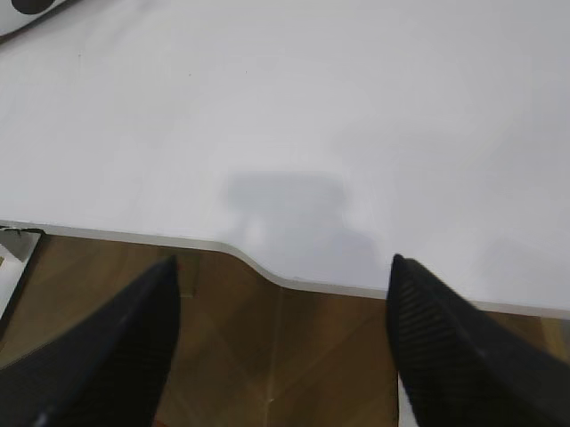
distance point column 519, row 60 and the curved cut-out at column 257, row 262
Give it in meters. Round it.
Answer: Around 0.35 meters, point to point.
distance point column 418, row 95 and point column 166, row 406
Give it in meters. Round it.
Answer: Around 0.97 meters, point to point.
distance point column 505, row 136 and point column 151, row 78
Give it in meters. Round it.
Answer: Around 0.34 meters, point to point.
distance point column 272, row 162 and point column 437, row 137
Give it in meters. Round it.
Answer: Around 0.16 meters, point to point.
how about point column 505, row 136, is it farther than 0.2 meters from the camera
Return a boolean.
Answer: true
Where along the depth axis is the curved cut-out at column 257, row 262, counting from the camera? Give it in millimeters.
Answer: Depth: 337 millimeters.
